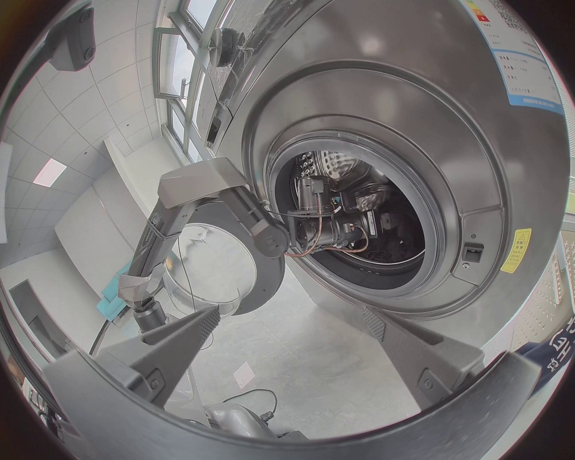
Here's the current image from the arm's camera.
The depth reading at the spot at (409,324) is 0.06 m.
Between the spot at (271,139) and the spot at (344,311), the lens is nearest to the spot at (271,139).
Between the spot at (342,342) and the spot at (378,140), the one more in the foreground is the spot at (378,140).
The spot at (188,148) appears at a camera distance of 2.90 m.
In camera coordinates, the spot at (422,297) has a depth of 0.18 m.
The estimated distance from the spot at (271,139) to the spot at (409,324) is 0.26 m.
